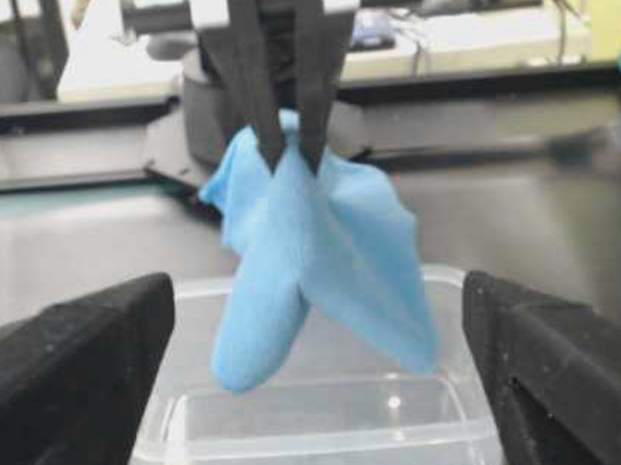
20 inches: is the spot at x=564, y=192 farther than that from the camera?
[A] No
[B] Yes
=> [B] Yes
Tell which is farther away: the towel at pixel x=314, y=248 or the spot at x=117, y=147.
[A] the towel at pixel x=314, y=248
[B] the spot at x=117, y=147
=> [B] the spot at x=117, y=147
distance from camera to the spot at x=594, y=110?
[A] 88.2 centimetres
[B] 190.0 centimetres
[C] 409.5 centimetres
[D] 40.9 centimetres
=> [A] 88.2 centimetres
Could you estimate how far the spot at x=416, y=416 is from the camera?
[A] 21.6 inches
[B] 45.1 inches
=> [A] 21.6 inches
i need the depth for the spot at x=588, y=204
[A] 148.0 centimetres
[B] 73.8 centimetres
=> [B] 73.8 centimetres
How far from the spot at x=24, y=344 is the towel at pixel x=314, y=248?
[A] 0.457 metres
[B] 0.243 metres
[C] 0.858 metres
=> [B] 0.243 metres
